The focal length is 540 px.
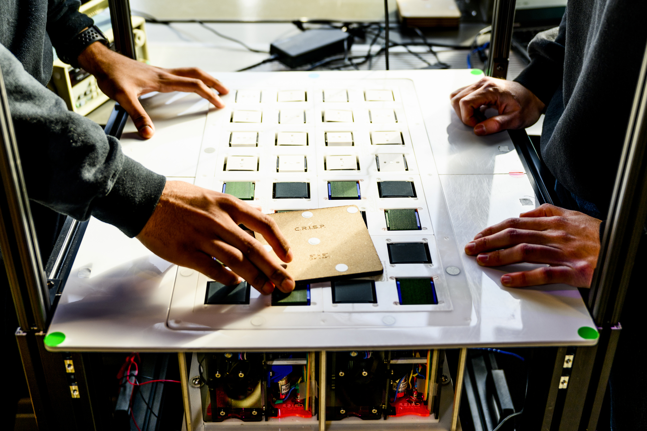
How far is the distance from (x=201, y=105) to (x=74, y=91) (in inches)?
27.0

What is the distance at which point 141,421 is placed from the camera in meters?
1.01

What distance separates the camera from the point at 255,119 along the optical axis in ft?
3.67

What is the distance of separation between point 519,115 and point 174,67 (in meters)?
1.12

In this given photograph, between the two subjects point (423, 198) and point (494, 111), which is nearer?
point (423, 198)

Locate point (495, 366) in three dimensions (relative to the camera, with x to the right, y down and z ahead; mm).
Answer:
(392, 343, 1228)

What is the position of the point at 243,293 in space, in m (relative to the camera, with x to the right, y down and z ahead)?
(-0.11, 0.11, 0.73)

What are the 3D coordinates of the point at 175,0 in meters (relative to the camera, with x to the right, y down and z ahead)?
(-0.60, -0.88, 2.20)

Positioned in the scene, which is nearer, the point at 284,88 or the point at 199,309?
the point at 199,309

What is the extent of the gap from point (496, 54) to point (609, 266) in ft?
2.38

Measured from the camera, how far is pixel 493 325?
0.68m

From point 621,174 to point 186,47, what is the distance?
159cm

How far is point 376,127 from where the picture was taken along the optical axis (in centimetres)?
110

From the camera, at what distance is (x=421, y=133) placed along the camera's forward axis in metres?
1.09

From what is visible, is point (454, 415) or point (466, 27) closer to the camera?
point (454, 415)

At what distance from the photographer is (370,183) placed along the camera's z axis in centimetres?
94

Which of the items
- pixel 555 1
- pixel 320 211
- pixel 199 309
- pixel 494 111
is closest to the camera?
pixel 199 309

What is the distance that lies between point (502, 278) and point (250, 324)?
1.15 feet

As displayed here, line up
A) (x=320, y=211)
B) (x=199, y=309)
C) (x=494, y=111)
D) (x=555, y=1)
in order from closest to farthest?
(x=199, y=309), (x=320, y=211), (x=494, y=111), (x=555, y=1)

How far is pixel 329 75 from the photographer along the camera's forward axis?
1.29 metres

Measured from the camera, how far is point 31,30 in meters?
0.98

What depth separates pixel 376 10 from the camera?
6.81ft

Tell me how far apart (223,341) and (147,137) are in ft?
1.80
